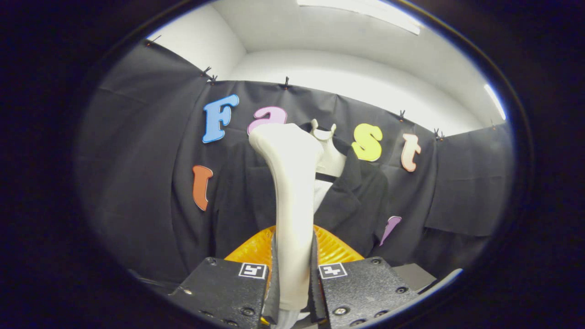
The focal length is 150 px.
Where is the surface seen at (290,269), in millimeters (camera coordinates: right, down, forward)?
(-4, 89, 93)

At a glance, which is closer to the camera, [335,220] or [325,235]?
[325,235]

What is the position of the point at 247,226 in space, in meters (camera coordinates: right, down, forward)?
(-0.098, 0.128, 0.269)

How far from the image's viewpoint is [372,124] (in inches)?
30.71

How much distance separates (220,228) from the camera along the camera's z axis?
10.56 inches

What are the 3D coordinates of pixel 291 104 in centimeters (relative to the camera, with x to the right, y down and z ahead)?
(-2.9, -45.5, 82.5)

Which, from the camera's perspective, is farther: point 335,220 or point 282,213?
point 335,220

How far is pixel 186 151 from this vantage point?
776 millimetres

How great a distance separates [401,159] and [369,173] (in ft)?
2.079

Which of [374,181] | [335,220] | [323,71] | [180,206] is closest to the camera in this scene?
[335,220]

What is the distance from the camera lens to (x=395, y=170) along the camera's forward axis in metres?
0.741

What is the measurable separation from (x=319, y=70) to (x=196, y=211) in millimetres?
1401

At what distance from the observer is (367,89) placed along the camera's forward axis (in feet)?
2.694

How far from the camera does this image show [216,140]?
2.608 ft

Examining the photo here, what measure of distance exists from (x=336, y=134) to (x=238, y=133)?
55.3 cm

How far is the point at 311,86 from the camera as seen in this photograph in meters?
0.837

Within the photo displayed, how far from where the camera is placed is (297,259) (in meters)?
0.097

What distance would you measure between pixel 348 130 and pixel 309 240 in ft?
2.606

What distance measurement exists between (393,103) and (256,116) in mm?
954

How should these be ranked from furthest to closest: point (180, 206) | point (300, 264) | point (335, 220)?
point (180, 206) > point (335, 220) > point (300, 264)

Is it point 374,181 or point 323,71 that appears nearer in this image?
point 374,181

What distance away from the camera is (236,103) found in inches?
31.76

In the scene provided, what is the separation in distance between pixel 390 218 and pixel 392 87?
1104mm
